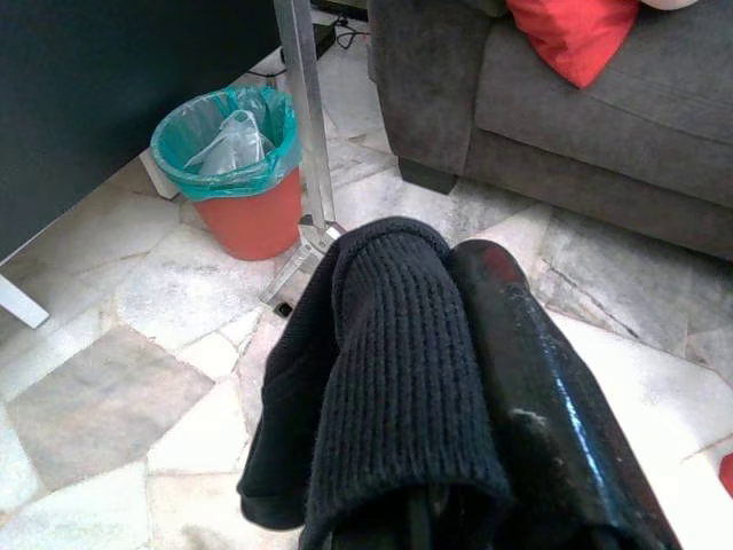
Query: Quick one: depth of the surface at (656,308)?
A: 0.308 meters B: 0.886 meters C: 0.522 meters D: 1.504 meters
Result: B
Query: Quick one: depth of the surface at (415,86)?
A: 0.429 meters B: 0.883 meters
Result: B
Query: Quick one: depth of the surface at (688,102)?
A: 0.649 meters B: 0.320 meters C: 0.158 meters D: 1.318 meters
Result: A
